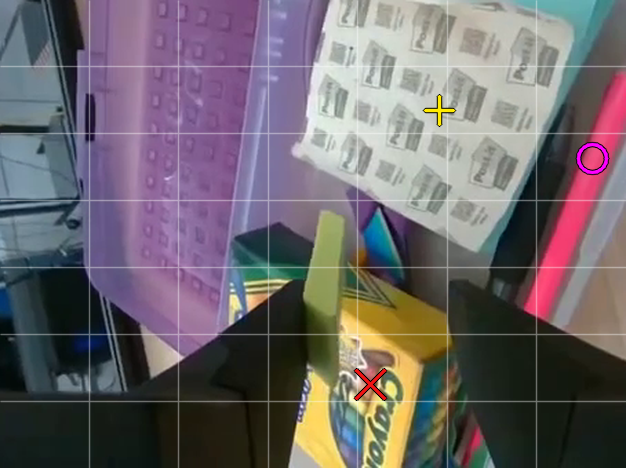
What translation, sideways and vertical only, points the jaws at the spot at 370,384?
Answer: Left 0.1cm / down 4.1cm.
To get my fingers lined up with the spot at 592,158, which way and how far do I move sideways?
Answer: Right 5.8cm.
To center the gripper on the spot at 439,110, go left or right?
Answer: Right.
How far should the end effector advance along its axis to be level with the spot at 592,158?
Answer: 2.3cm.
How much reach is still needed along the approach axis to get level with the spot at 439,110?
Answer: 3.2cm.
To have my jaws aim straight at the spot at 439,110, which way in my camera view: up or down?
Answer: Up.
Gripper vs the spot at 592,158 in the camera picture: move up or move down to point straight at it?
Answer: Up.
